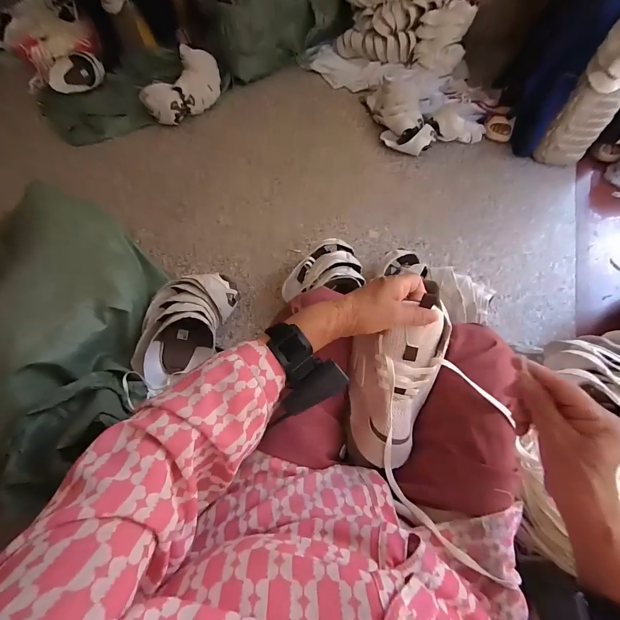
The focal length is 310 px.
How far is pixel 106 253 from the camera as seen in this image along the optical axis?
81.5cm

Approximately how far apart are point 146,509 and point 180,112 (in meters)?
1.479

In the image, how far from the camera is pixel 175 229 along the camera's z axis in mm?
1044

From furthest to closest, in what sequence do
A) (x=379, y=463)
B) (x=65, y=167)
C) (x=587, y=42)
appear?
(x=65, y=167)
(x=587, y=42)
(x=379, y=463)

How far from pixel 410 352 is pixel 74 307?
780 mm

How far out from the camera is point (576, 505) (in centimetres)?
26.5

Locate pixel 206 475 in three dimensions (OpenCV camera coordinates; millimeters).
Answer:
(-95, 153, 288)

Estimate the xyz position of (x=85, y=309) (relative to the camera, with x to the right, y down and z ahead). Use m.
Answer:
(-0.530, -0.002, 0.738)

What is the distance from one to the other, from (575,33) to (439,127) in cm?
44.2

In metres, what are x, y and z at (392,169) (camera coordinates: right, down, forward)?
(0.310, -0.530, 1.184)

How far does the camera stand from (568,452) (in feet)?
0.883

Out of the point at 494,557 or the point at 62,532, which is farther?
the point at 494,557

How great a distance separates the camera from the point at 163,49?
139.9 centimetres

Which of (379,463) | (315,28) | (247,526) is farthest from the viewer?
(315,28)

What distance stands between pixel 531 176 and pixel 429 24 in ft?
2.636

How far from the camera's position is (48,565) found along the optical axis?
15.9cm

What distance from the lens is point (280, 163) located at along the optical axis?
45.81 inches

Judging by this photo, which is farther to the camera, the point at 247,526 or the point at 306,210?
the point at 306,210

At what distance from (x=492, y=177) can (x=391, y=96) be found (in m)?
0.519

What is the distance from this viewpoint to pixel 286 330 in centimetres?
30.9

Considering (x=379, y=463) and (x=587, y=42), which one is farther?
(x=587, y=42)

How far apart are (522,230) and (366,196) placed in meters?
0.546

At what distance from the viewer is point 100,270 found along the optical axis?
0.801 meters
